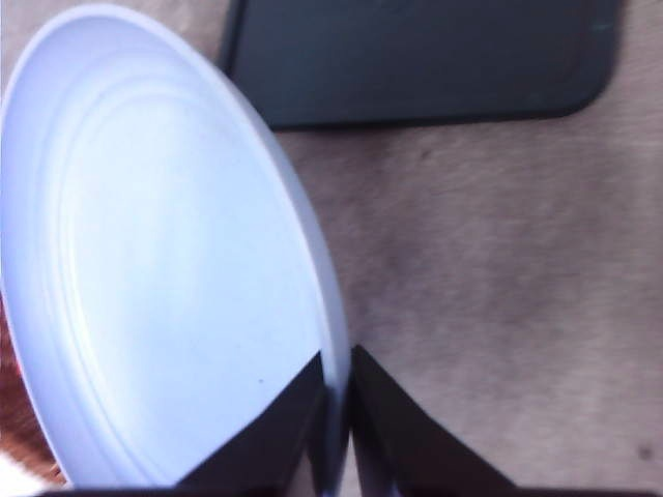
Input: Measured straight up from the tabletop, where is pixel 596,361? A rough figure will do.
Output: approximately 0 cm
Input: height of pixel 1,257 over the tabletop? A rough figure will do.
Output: approximately 13 cm
